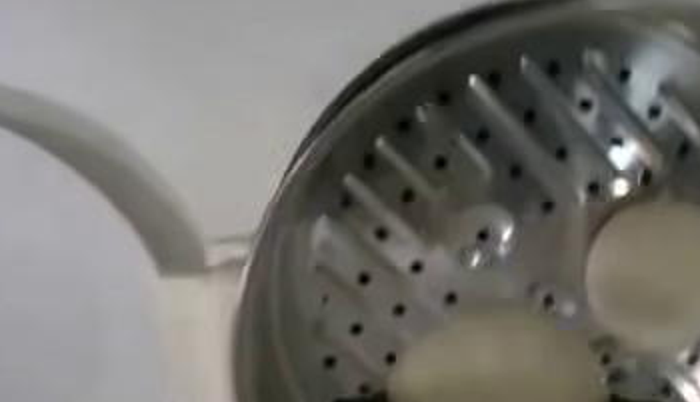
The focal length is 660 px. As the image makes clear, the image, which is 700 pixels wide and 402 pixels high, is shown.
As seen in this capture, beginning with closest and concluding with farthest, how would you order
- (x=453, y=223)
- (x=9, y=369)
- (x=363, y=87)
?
(x=363, y=87), (x=453, y=223), (x=9, y=369)

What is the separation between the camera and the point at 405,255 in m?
0.333

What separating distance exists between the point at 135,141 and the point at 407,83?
0.231m

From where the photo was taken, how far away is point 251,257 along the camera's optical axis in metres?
0.264

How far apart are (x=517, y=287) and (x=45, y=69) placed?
0.326m

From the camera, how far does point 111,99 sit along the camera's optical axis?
18.10 inches

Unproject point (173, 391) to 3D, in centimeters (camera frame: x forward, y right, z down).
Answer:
(30.2, -7.7, 8.5)

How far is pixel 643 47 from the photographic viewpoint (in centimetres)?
29.3

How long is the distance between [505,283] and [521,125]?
0.083 meters

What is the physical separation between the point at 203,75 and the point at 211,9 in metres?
0.041

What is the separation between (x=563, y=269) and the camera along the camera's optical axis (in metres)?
0.331

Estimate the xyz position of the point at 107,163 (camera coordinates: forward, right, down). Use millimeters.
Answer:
(472, -157, -24)

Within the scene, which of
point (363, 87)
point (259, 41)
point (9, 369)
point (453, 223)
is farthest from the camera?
point (9, 369)

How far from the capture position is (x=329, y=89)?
45.3 cm

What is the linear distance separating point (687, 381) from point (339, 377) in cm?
19.9

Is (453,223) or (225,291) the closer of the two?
(225,291)

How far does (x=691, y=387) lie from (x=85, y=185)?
1.304 feet

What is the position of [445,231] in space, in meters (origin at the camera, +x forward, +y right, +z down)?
(0.329, 0.049, 0.015)

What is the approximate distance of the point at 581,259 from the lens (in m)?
0.329

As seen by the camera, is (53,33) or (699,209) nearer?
(699,209)

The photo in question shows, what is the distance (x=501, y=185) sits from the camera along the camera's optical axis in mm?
321

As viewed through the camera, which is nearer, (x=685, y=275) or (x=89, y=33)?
(x=685, y=275)

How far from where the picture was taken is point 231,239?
0.484 metres
